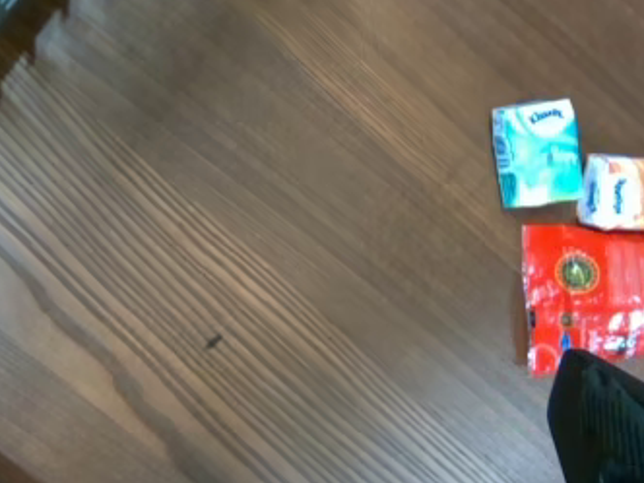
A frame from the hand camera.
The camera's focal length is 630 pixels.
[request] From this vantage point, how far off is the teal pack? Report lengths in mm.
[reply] 438 mm.
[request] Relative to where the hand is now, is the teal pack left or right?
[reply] Right.
